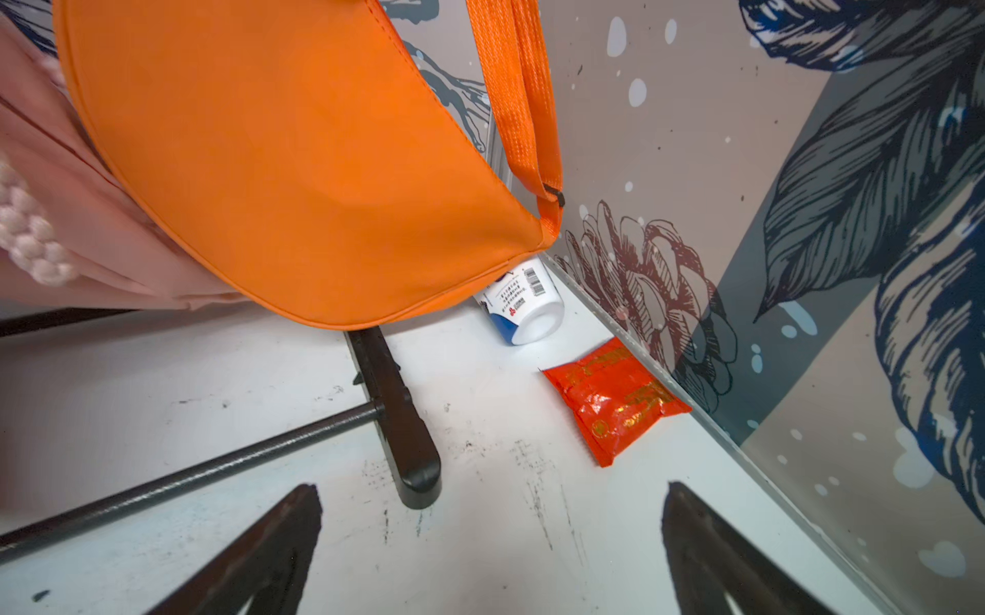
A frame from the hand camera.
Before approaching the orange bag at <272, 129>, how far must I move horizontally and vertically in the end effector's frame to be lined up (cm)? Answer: left 11.1, then up 8.4
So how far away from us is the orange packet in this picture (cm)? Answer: 27.1
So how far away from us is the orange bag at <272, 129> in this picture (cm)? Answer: 17.3
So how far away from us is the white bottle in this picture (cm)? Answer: 30.0
